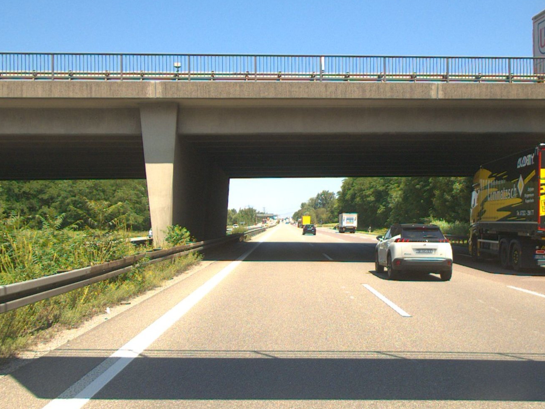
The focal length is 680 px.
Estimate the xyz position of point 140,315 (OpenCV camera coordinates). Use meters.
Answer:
(-2.15, 1.74, 11.18)

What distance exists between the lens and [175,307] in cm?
1221

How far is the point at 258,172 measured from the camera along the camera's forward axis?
46.5 meters

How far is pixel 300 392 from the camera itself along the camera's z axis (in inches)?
242

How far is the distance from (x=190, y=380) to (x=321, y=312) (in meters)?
5.37

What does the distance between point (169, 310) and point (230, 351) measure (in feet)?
13.0

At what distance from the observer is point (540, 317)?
11312mm

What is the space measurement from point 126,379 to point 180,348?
1.74 meters

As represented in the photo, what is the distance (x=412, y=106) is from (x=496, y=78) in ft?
12.1

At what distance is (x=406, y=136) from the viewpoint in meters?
29.8

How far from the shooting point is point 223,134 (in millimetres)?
26804

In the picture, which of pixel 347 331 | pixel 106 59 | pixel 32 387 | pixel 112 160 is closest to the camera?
pixel 32 387

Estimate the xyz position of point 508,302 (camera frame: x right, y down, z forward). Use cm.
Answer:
(475, 188, 1343)

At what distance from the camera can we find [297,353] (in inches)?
314

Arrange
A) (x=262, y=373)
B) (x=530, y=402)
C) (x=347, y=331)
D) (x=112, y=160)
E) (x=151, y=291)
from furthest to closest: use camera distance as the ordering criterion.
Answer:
(x=112, y=160) → (x=151, y=291) → (x=347, y=331) → (x=262, y=373) → (x=530, y=402)

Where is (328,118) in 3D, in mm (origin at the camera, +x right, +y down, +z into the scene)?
(2246, -3261, 26995)

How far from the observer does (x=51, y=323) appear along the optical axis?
394 inches

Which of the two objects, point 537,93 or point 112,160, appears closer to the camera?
point 537,93

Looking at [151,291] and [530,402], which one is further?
[151,291]

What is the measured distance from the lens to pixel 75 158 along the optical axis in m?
40.3

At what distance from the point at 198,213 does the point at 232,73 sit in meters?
9.92

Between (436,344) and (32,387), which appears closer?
(32,387)

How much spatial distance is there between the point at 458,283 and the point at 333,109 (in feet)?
36.5
